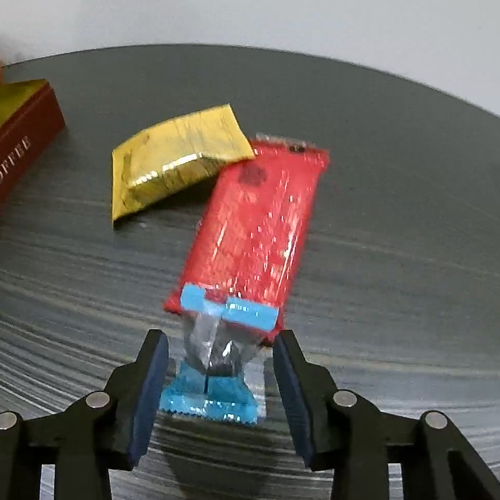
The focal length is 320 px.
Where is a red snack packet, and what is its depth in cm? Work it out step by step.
Pixel: (248, 245)
Edges: (202, 218), (302, 246)
Span in the image = sqrt((302 - 202)^2 + (246 - 218)^2) = 104 px
True span ≈ 5.3 cm
Depth = focal length * true span / span in the image = 320 * 5.3 / 104 = 16.3 cm
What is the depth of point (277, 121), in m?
0.254
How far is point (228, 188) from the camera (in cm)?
16.7
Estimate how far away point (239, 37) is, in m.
0.352
